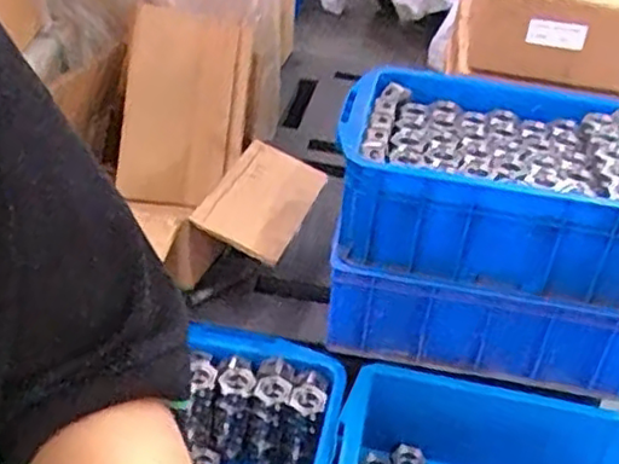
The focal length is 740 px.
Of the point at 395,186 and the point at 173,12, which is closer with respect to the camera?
the point at 395,186

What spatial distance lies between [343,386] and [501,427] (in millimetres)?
223

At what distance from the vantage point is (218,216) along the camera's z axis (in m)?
1.04

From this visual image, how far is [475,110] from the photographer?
1.09 metres

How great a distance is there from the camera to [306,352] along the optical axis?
1.00 m

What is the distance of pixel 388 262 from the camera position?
0.92 m

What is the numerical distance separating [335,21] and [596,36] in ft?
6.08

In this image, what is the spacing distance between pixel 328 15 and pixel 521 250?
2163 millimetres

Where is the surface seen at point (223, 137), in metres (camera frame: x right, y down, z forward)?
(-0.140, -0.153, 1.205)

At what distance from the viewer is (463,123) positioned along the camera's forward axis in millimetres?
1041

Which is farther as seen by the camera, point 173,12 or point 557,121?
point 173,12

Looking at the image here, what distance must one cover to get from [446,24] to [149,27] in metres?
1.57

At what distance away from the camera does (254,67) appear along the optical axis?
1220 millimetres

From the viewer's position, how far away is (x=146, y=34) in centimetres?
121.9

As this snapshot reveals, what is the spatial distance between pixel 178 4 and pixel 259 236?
0.47 m

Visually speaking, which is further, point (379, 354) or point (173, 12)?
point (173, 12)

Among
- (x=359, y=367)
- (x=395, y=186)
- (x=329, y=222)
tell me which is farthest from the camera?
(x=329, y=222)

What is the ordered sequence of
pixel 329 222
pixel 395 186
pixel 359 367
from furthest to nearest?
pixel 329 222 > pixel 359 367 > pixel 395 186

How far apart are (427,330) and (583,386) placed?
212 mm

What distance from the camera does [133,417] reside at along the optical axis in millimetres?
305

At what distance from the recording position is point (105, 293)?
29.8 cm

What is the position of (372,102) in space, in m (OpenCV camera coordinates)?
(0.086, -0.176, 1.000)

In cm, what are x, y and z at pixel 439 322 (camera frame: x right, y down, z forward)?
(16.7, 11.6, 94.8)
